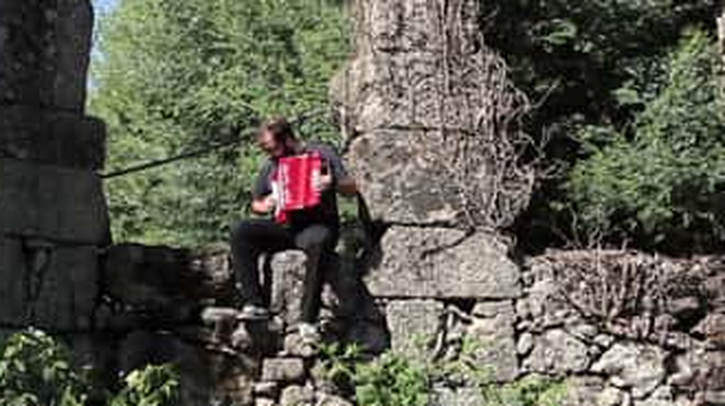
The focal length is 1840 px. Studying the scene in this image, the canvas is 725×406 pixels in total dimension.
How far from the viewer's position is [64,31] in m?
8.51

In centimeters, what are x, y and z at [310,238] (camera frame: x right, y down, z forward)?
(-24, 16, 857)

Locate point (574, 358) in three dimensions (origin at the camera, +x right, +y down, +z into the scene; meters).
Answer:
(1.04, 0.77, 9.12)

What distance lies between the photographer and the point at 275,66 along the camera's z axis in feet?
44.3

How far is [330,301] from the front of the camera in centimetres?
879

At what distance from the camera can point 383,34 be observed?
9.34m

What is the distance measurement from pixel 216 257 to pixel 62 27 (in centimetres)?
129

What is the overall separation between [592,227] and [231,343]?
2.87m

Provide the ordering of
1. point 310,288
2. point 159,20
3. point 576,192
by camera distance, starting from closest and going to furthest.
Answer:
point 310,288 < point 576,192 < point 159,20

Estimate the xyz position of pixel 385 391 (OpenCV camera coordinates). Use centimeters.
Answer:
(9, 75, 742)

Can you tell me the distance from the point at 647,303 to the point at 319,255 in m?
1.77

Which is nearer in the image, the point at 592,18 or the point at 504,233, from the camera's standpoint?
the point at 504,233

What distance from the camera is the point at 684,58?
10.7m

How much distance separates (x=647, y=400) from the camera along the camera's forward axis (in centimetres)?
917

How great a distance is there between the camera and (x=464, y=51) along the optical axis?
9.41 metres

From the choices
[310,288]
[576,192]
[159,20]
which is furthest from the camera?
[159,20]

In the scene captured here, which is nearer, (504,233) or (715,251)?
(504,233)

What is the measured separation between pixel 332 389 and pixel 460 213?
1.14 metres

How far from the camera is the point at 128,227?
14.4 m

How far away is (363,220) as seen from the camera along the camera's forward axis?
355 inches

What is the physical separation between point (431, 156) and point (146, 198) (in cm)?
532

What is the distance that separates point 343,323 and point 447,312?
1.74 ft

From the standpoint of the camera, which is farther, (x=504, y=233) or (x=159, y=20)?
(x=159, y=20)
